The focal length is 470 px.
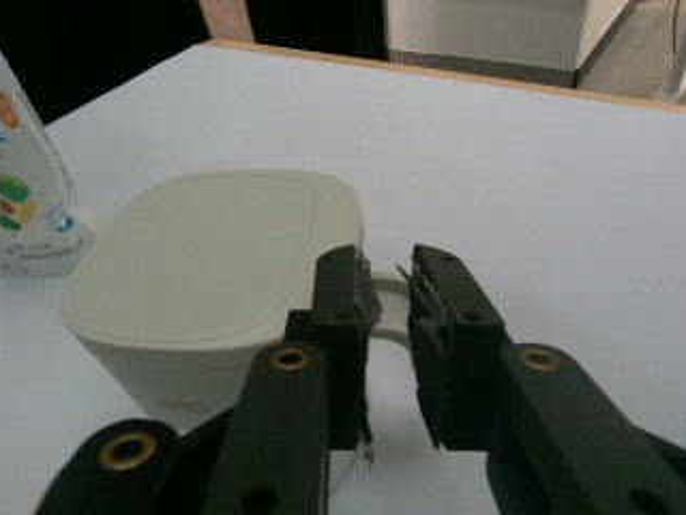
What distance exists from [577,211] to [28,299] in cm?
35.9

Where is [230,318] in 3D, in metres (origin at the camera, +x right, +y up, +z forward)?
(-0.029, -0.016, 0.119)

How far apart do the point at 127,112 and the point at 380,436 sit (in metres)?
0.439

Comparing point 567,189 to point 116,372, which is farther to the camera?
point 567,189

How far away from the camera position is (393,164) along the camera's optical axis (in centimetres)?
35.1

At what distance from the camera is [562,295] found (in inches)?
9.58

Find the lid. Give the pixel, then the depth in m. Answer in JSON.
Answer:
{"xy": [213, 258], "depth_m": 0.138}

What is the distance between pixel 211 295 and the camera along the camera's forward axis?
127 mm

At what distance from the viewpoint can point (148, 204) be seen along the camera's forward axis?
16.1cm

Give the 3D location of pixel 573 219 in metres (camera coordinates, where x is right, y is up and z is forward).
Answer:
(0.139, 0.023, 0.280)

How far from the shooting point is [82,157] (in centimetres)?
43.7

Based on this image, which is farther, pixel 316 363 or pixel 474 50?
pixel 474 50

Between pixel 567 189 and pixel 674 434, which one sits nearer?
pixel 674 434

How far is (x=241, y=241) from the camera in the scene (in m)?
0.141

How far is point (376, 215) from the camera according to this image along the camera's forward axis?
1.027 ft

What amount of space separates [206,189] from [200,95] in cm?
37.9

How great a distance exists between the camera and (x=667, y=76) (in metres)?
1.546

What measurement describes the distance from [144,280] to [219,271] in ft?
0.074
